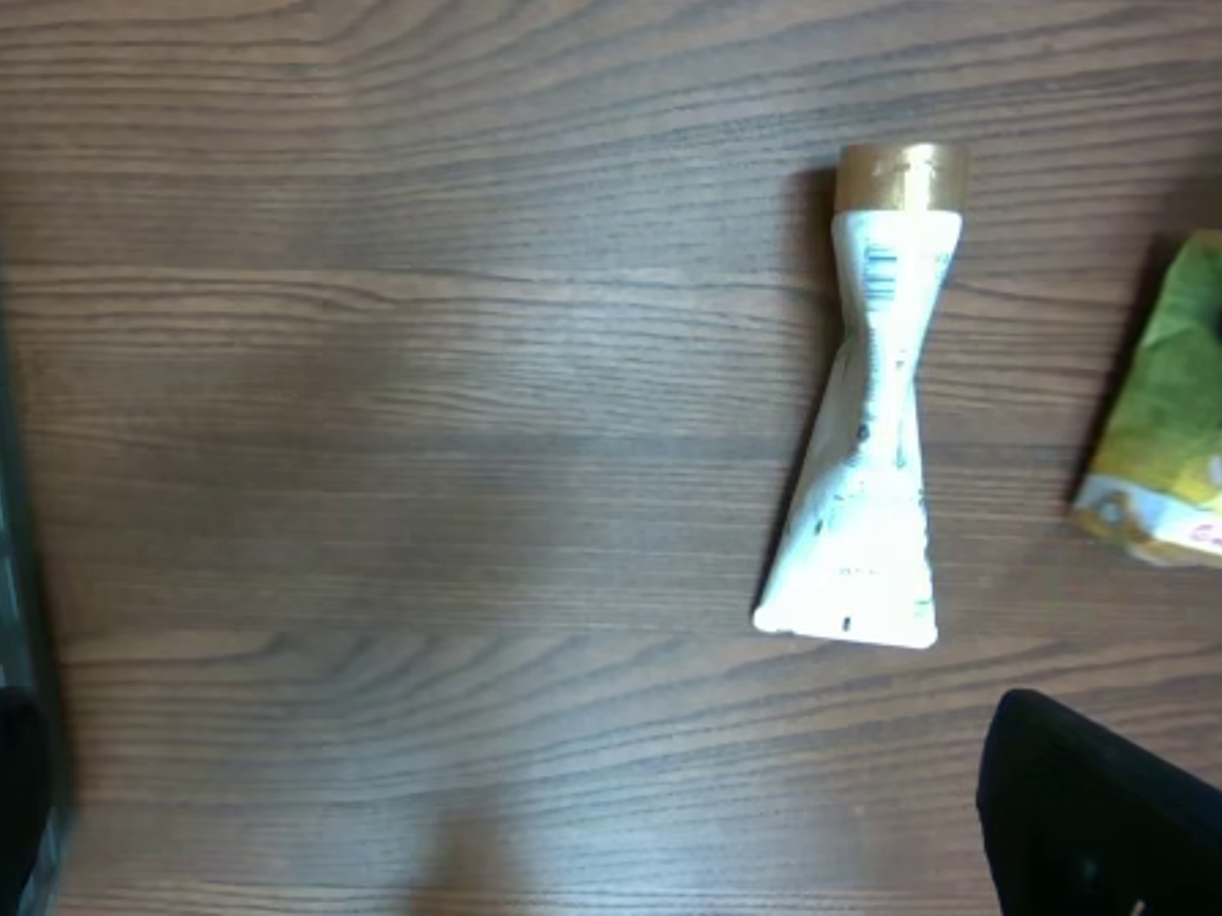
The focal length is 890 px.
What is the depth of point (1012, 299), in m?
0.39
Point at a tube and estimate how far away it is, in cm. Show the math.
Pixel: (846, 583)
Edge pixels: (845, 637), (877, 146)
Apparent size = √((877 - 845)² + (637 - 146)²) = 492 px
Actual size ≈ 20.4 cm
Distance from the camera = focal length × actual size / apparent size = 890 × 20.4 / 492 = 36.9 cm
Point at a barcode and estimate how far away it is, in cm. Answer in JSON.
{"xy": [876, 258], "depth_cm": 33.8}
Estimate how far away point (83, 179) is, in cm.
38.7
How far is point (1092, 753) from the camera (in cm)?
7.6
